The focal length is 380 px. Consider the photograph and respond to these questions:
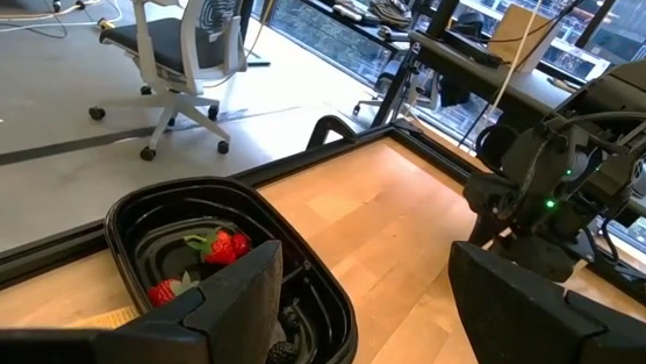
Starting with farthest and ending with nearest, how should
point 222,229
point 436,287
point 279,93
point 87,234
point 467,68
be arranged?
1. point 279,93
2. point 467,68
3. point 436,287
4. point 222,229
5. point 87,234

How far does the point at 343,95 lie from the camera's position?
3452 millimetres

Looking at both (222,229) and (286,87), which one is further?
(286,87)

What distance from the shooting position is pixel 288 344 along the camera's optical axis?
31.3 centimetres

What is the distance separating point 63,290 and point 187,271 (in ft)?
0.31

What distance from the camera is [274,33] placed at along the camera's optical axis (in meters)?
3.96

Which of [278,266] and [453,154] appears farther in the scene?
[453,154]

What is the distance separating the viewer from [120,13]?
3187 millimetres

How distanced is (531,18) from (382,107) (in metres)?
1.29

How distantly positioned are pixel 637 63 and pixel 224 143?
6.203ft

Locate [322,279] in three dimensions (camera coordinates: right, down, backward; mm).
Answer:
(0, 88, -337)

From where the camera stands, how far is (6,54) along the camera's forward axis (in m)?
2.13

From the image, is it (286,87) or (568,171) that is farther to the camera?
(286,87)

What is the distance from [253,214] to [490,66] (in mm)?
905

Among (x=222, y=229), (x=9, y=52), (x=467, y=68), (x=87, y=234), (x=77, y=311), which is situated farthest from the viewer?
(x=9, y=52)

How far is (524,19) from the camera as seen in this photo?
1057 mm

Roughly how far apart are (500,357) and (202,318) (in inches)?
2.40

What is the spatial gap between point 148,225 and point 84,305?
8.6 centimetres

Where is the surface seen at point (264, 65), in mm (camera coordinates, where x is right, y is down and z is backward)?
(-517, -1025, -3361)

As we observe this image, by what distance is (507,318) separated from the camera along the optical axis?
0.243 ft

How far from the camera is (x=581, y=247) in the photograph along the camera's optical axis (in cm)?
63.0

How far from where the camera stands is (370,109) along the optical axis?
3314 millimetres

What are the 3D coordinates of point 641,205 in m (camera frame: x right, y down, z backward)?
(0.690, 0.050, -0.797)
